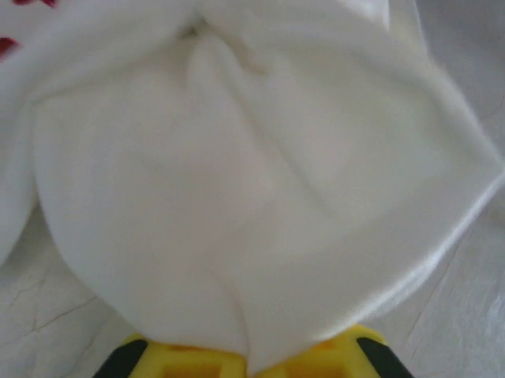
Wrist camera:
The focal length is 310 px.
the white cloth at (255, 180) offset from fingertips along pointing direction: 4 cm
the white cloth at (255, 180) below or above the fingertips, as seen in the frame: above
